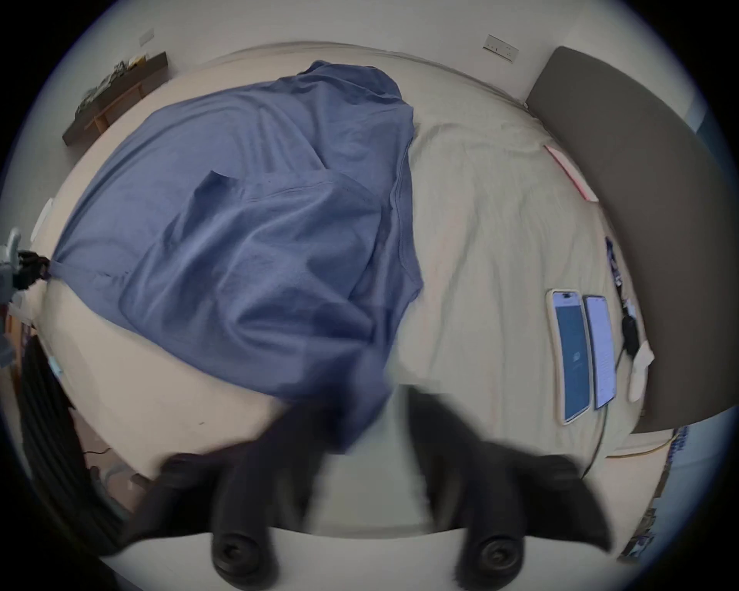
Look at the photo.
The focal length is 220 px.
Which is further off, the spot at pixel x=407, y=259 or the spot at pixel x=442, y=372?
A. the spot at pixel x=442, y=372
B. the spot at pixel x=407, y=259
B
Which is further off, the spot at pixel x=182, y=298 or the spot at pixel x=557, y=354?
A. the spot at pixel x=182, y=298
B. the spot at pixel x=557, y=354
B
Which is further off, the spot at pixel x=487, y=328 or the spot at pixel x=293, y=109?
A. the spot at pixel x=487, y=328
B. the spot at pixel x=293, y=109
B
Is the spot at pixel x=304, y=154 in excess of 10 cm from the lens?
A. No
B. Yes
B
Measure how far the spot at pixel x=304, y=154 and the spot at pixel x=182, y=298 are from each other.
A. 8.1 cm
B. 27.5 cm
C. 12.2 cm
D. 18.3 cm
D
